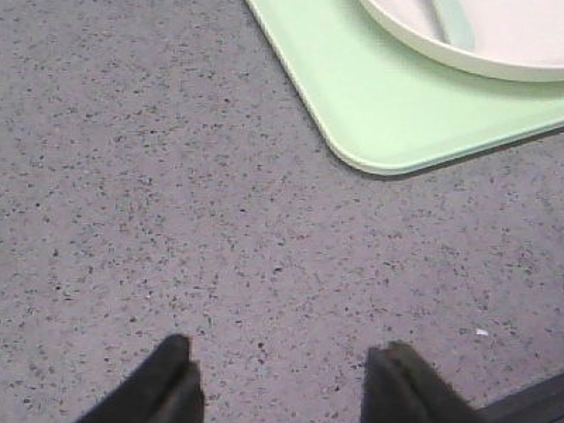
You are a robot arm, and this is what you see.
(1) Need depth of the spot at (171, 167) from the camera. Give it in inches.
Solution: roughly 14.8 in
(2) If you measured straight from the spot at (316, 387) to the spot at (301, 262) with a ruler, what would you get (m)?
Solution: roughly 0.065 m
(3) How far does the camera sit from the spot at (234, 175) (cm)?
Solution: roughly 37.4 cm
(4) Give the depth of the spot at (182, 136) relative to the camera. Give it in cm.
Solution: roughly 39.0 cm
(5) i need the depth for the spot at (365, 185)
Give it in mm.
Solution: roughly 373 mm
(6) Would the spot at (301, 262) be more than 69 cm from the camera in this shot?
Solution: no
